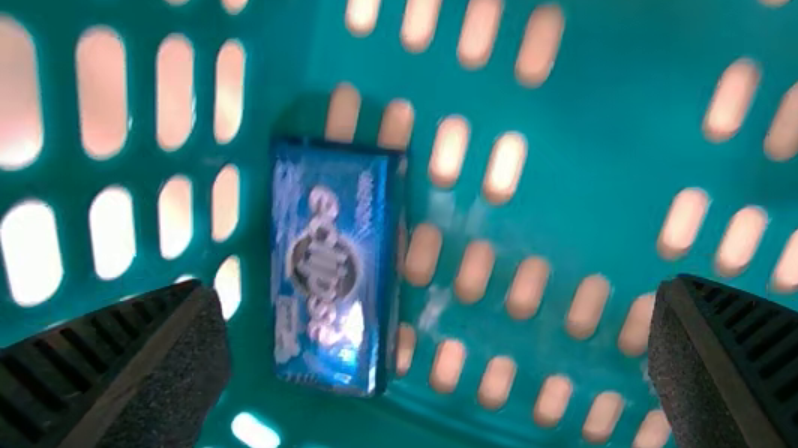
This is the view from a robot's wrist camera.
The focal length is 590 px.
What's the minimum gripper opening that fits around the blue box? Round it. Write numbers in words.
Four centimetres
What is the length of the blue box at its widest or tallest, whichever is longer? Round it. Write numbers in words.
Eight centimetres
If you measured straight from the basket @ 635,89 to the blue box @ 338,194 with a ruler, what would you get? Round it. Write numbers in words.
Nine centimetres
